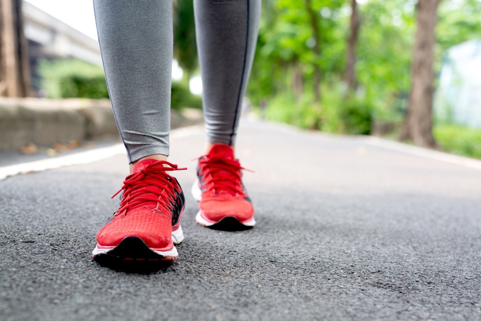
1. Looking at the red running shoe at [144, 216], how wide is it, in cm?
Just about 9.4cm.
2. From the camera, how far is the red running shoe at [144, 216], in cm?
Approximately 70.6cm.
